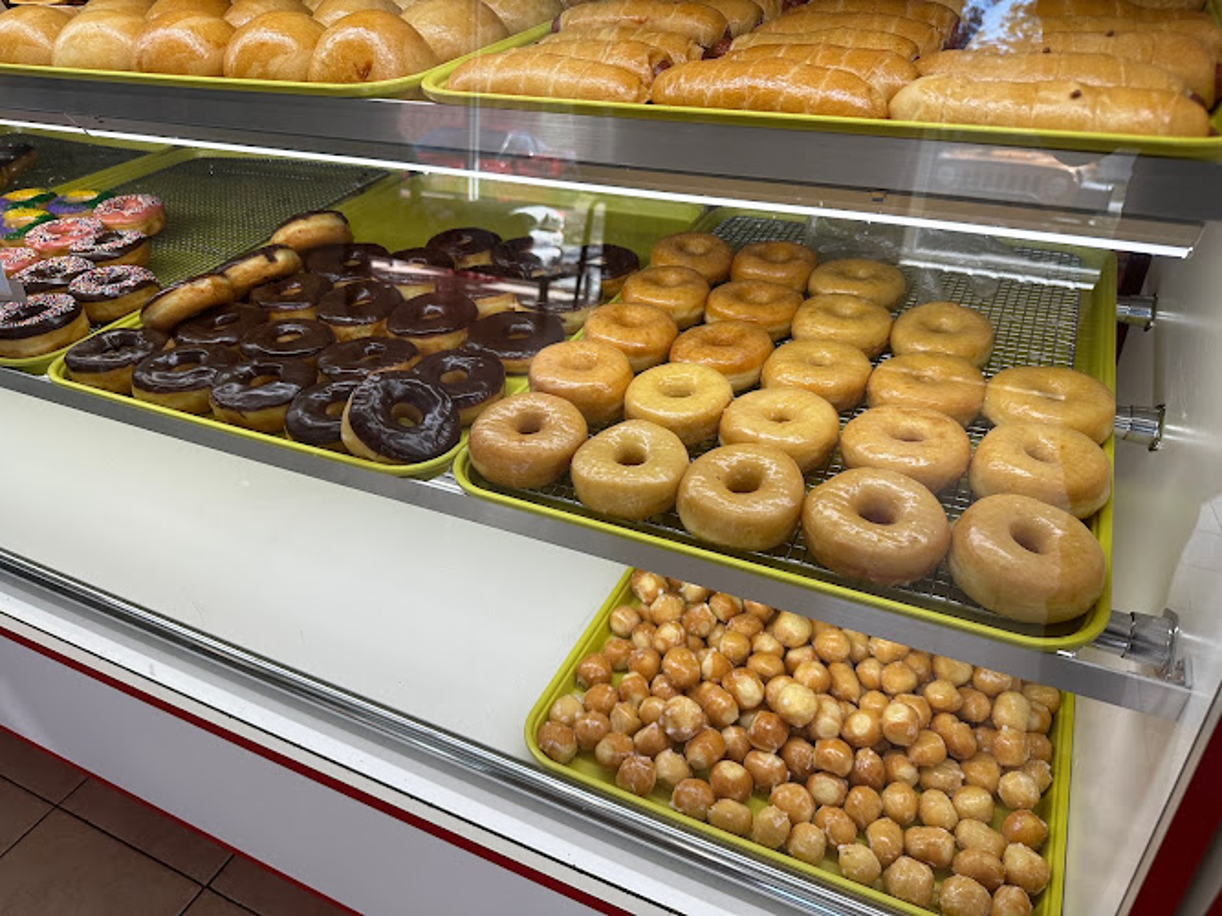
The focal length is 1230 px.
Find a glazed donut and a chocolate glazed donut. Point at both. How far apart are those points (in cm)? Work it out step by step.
Glazed donut: at (1026, 559), depth: about 69.5 cm
Chocolate glazed donut: at (389, 413), depth: about 89.0 cm
Offset across the image: about 40.6 cm
Depth offset = 89.0 - 69.5 = 19.5 cm
Straight-line distance = sqrt(offset across the image^2 + depth offset^2) = sqrt(40.6^2 + 19.5^2) = 45.0 cm
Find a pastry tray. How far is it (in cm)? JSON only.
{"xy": [1021, 341], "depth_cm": 92.7}
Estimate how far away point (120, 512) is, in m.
1.234
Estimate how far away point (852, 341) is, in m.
0.924
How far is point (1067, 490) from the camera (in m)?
0.751
